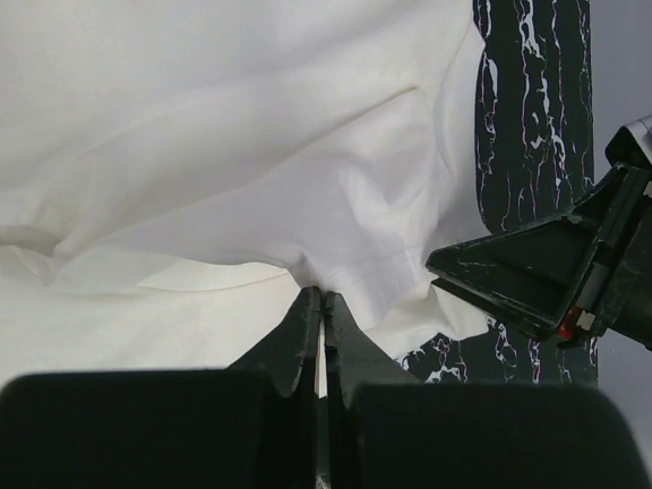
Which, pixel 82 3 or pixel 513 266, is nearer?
pixel 82 3

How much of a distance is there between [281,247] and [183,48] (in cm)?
10.1

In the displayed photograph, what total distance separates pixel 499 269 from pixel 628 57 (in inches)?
12.96

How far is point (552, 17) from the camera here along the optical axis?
363mm

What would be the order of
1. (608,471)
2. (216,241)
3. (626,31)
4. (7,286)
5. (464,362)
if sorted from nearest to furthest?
(608,471)
(7,286)
(216,241)
(464,362)
(626,31)

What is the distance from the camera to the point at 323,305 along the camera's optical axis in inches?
5.17

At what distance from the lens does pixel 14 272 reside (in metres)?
0.17

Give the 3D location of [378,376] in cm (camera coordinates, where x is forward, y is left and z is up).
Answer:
(7.9, -0.9, -2.4)

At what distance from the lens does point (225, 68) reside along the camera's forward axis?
20.8 cm

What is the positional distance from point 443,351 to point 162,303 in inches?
8.45

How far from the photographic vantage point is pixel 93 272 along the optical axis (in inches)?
7.24

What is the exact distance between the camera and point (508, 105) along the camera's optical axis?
343mm

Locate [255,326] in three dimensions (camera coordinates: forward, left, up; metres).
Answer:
(0.235, 0.038, -0.044)

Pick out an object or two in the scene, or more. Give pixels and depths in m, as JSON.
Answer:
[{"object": "white cloth", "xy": [250, 108], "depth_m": 0.217}]

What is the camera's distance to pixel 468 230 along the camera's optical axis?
315mm

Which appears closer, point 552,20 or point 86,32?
point 86,32

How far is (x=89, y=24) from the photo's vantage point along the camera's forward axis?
17.5cm

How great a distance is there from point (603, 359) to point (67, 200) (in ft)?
1.81
